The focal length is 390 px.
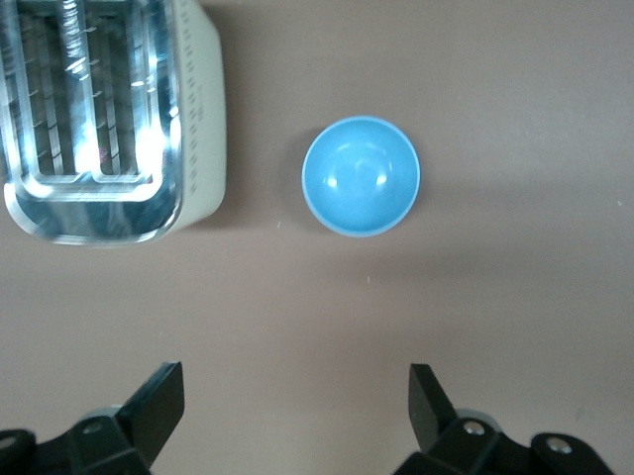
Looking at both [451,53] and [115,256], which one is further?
[115,256]

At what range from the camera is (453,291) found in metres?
0.518

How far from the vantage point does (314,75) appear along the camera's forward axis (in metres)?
0.468

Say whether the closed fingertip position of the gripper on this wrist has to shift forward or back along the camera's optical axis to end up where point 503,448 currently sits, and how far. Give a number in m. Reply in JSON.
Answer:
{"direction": "back", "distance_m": 0.063}

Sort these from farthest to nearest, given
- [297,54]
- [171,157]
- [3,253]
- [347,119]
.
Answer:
[3,253], [297,54], [347,119], [171,157]

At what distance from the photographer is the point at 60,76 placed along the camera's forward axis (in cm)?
33.9

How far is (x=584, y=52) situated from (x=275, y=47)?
0.376m

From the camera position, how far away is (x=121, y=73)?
339mm

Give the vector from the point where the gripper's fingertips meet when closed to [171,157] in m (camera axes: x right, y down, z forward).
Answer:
(-0.113, -0.132, 0.153)

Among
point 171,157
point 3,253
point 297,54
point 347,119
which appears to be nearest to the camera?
point 171,157

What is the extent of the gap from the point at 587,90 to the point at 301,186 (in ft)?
1.230

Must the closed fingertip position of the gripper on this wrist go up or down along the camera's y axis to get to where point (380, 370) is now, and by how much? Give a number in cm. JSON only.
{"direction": "down", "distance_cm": 11.9}

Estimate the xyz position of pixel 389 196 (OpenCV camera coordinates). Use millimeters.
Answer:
(85, -55, 469)

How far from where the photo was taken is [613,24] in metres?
0.458

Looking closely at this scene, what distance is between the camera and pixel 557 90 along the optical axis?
0.471 metres

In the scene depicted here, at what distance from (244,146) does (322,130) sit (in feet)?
0.330

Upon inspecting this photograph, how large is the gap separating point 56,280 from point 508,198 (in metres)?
0.610

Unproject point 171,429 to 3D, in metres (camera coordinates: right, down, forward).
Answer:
(-0.056, 0.071, 0.143)

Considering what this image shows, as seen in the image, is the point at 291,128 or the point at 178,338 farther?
the point at 178,338

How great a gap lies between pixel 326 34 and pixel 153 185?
0.287 m

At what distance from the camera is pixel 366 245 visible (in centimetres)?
50.8

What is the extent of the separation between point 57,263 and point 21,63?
0.286 metres

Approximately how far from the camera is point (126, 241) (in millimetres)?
331

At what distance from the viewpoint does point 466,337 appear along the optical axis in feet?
1.739

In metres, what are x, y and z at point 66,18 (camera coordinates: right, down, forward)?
(-0.202, -0.179, 0.304)

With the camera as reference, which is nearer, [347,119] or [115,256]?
[347,119]

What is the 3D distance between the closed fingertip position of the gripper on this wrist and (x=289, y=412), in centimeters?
42.8
